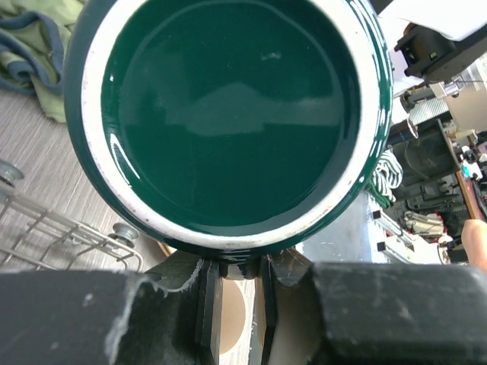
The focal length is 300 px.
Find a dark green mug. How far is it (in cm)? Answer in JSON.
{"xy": [229, 119], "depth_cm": 8.1}
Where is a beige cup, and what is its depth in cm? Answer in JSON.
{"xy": [233, 308], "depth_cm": 33.9}
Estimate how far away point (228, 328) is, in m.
0.33
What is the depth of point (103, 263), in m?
0.37
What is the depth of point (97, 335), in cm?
3.0
